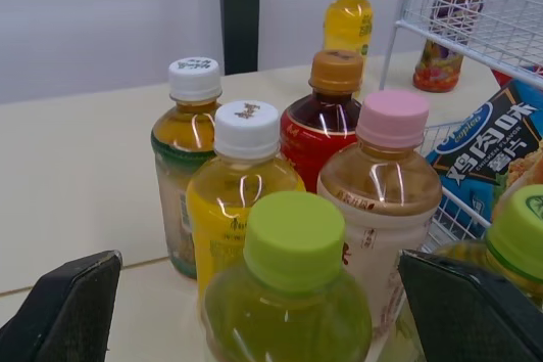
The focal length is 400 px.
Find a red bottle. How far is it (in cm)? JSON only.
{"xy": [318, 124], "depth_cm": 24.0}
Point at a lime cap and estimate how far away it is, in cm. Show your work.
Location: (517, 238)
Opposite edges: (518, 189), (518, 271)
Size in the image = 271 − 189 = 82 px
Actual size ≈ 2.6 cm
Depth = focal length × actual size ÷ size in the image = 400 × 2.6 ÷ 82 = 12.7 cm
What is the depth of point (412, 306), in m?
0.093
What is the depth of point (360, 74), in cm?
23.0
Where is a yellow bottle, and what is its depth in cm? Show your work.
Location: (348, 18)
Opposite edges: (325, 18), (372, 18)
Size in the image = 372 − 325 = 47 px
Actual size ≈ 5.7 cm
Depth = focal length × actual size ÷ size in the image = 400 × 5.7 ÷ 47 = 48.5 cm
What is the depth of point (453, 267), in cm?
8.1
